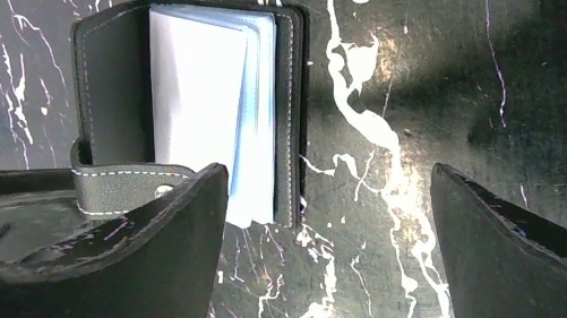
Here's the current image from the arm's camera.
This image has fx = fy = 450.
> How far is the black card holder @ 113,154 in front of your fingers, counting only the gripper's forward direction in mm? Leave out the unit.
29
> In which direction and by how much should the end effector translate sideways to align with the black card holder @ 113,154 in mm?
93 left
